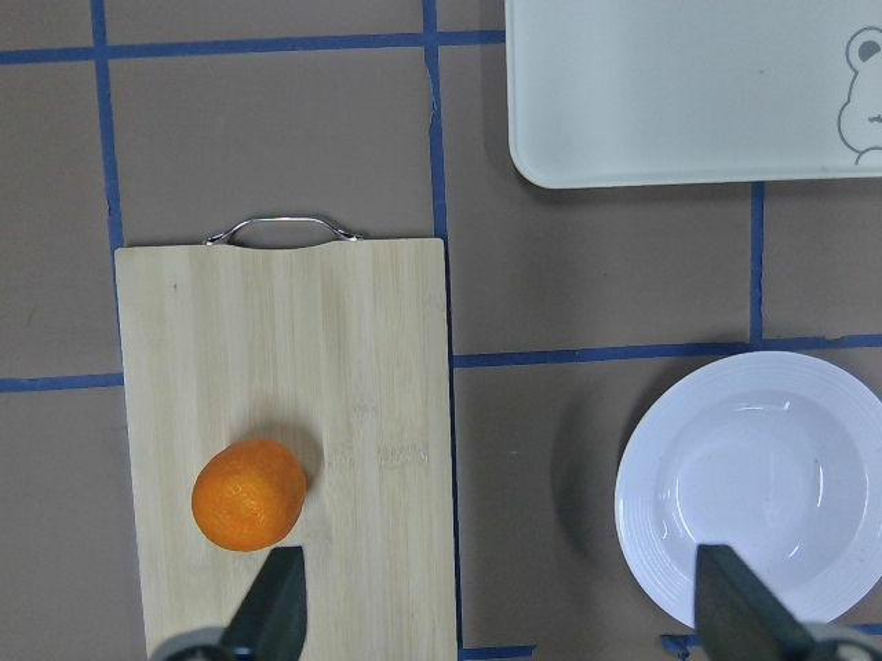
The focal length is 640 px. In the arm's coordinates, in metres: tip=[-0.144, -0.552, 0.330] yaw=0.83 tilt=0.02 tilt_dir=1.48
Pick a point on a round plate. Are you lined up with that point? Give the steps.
Round plate: at (754, 457)
Where the gripper would land: (454, 366)
Offset right in the image ≈ 0.236 m
Offset up in the image ≈ -0.076 m
Image right, in the arm's axes = (cos(yaw), sin(yaw)) = (cos(0.83), sin(0.83)) = (0.675, 0.738)
Image up, in the arm's axes = (-sin(yaw), cos(yaw)) = (-0.738, 0.675)
Move = offset right · image right + offset up · image up = 0.236 · (0.675, 0.738) + (-0.076) · (-0.738, 0.675) = (0.215, 0.123) m
Goal = tip + move = (-0.144, -0.552) + (0.215, 0.123) = (0.071, -0.429) m
Length of the move = √(0.215² + 0.123²) = 0.248 m
Lined up (within 0.02 m)? 0.248 ≥ 0.02, so no
